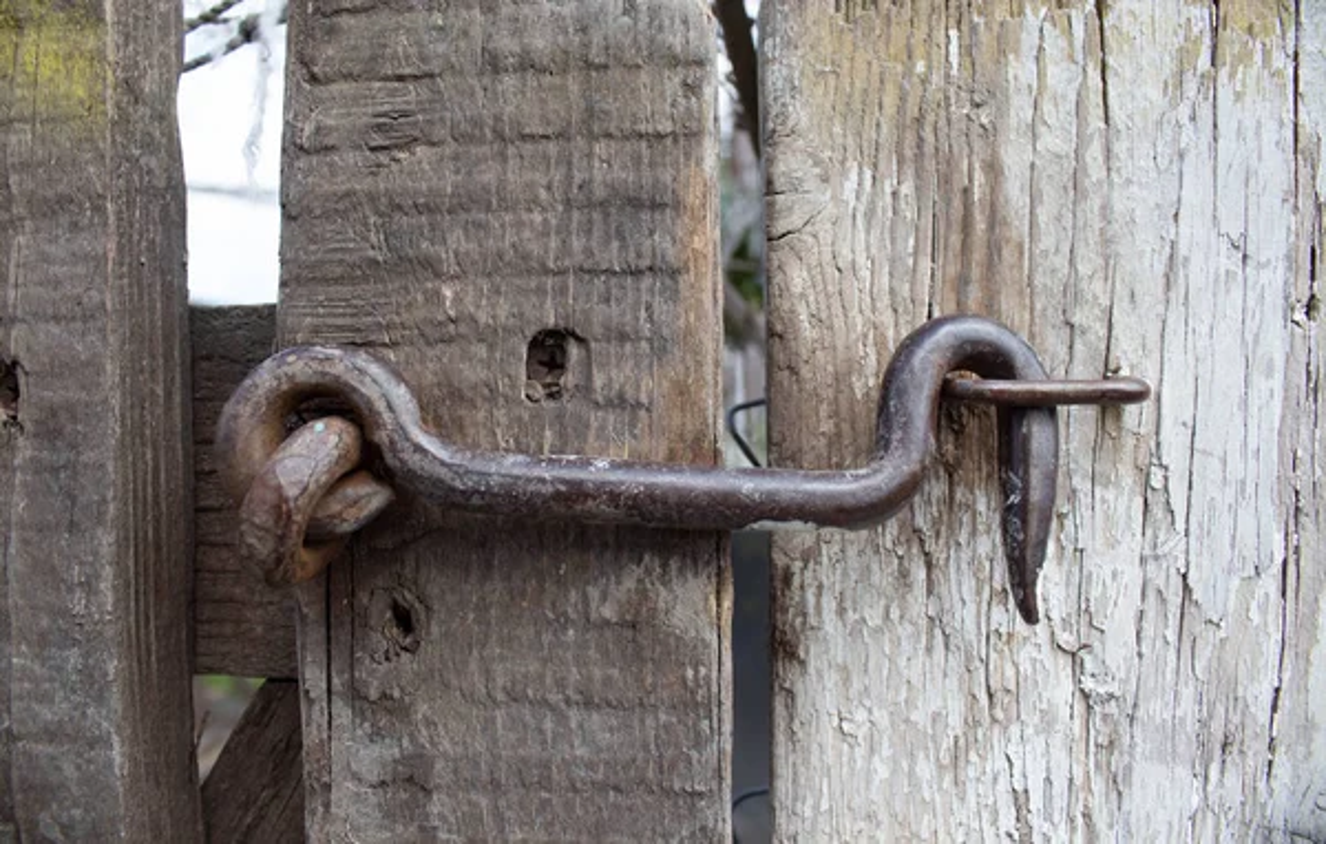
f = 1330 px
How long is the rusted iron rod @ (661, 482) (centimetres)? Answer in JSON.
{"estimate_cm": 18.7}
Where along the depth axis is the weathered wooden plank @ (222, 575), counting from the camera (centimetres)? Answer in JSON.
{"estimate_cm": 33.0}
